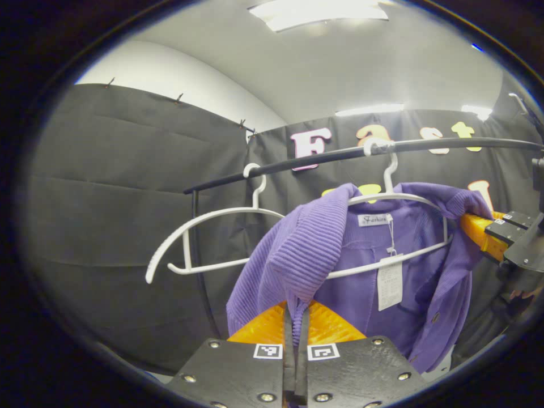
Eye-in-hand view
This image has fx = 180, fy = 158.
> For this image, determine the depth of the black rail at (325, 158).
26.6cm
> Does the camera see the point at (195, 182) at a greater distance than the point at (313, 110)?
no
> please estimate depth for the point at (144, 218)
72.8cm
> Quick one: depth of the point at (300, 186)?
106.4cm
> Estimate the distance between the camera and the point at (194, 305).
80.0cm
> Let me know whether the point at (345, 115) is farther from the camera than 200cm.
no
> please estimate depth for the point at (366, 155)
22.1cm
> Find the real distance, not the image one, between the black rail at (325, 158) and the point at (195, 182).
89.8cm
